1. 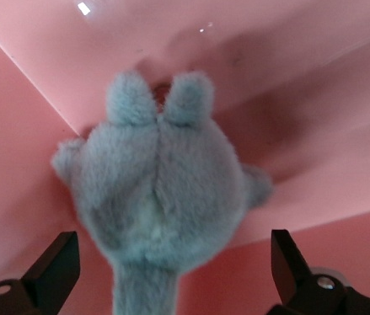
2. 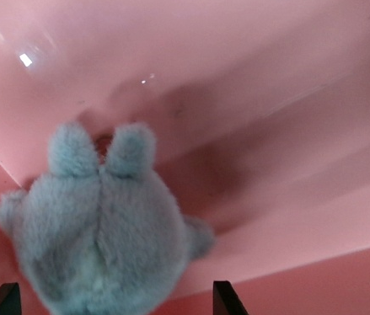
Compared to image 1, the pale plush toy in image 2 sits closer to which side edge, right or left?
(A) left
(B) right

(A) left

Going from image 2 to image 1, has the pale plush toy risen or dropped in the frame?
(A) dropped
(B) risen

(B) risen

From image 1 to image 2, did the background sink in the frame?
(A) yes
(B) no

(A) yes

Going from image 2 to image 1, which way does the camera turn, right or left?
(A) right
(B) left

(B) left

